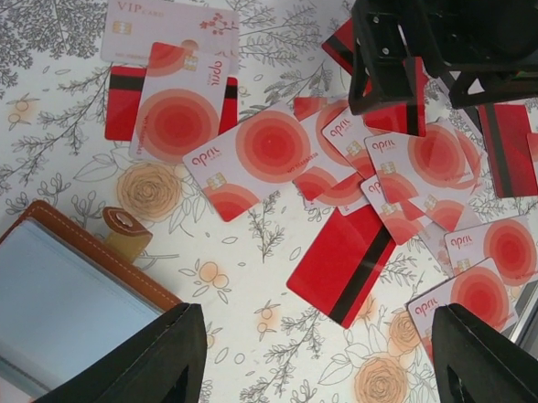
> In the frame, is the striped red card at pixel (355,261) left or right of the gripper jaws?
Right
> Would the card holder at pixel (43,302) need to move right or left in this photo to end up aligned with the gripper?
Right
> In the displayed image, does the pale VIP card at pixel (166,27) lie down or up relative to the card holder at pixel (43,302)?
Up
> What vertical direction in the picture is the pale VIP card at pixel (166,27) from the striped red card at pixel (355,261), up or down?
Up
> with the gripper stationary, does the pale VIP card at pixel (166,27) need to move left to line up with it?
Nope
